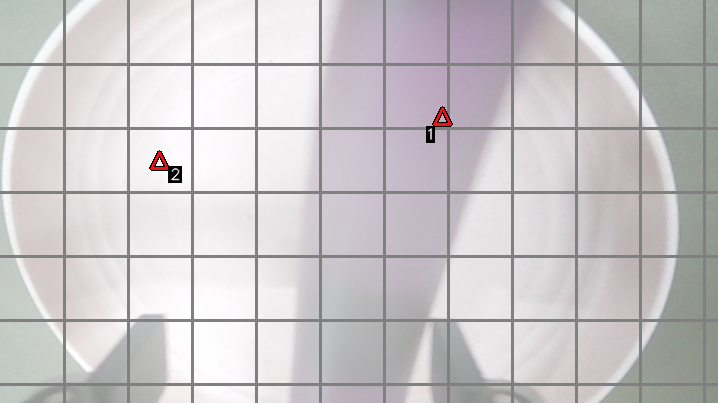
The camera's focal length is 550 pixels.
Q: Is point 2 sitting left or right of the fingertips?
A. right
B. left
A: B. left
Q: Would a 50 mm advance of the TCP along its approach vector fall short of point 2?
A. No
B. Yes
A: A. No
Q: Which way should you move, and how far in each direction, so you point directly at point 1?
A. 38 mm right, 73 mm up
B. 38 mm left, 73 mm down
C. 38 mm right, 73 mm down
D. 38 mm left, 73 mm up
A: A. 38 mm right, 73 mm up
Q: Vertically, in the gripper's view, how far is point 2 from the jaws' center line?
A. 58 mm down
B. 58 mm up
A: B. 58 mm up
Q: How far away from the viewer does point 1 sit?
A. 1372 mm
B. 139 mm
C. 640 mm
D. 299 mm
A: B. 139 mm
